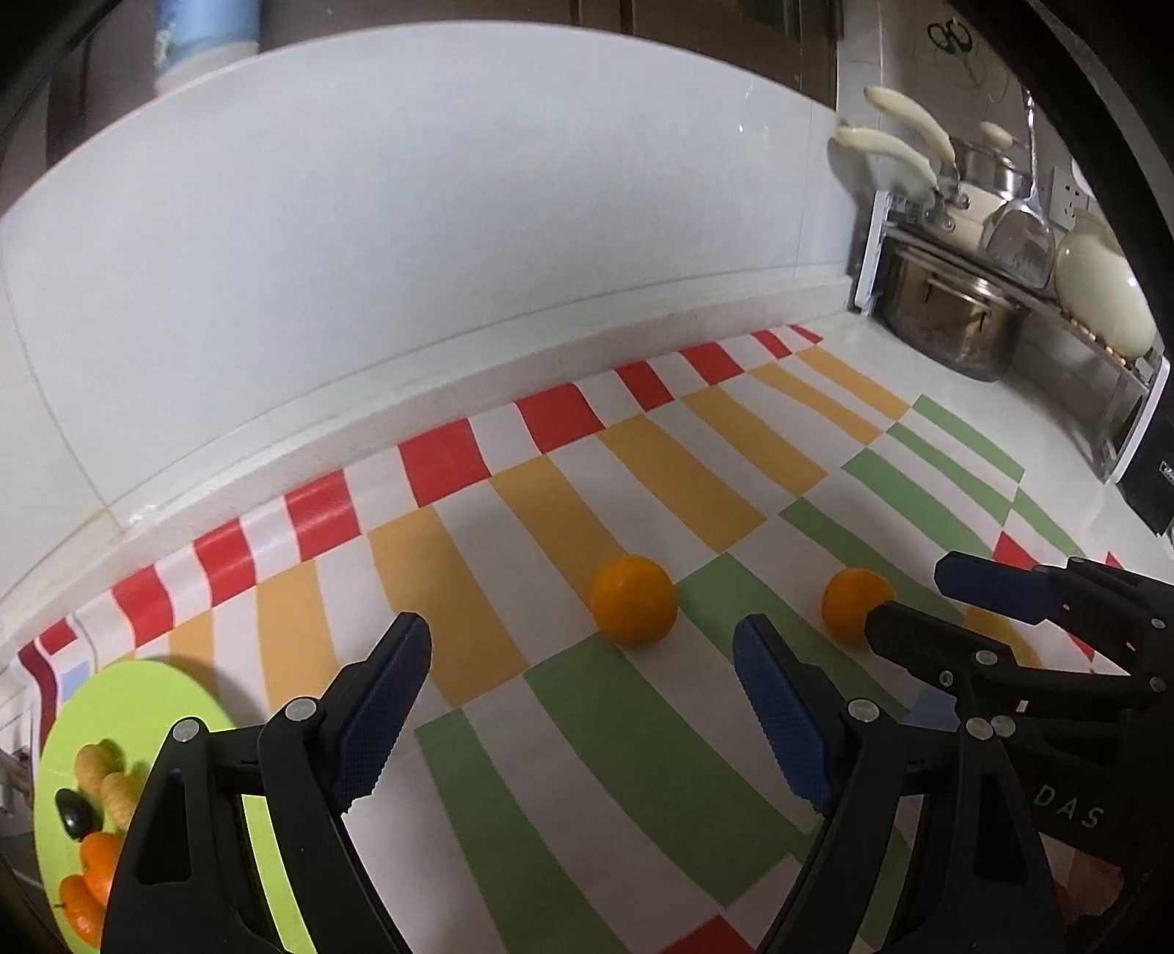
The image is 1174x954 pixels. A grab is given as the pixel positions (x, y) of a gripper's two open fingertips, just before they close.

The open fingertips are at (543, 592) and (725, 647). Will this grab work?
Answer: Yes

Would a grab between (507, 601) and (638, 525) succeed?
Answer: No

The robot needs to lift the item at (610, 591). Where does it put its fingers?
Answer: [[566, 605], [701, 622]]

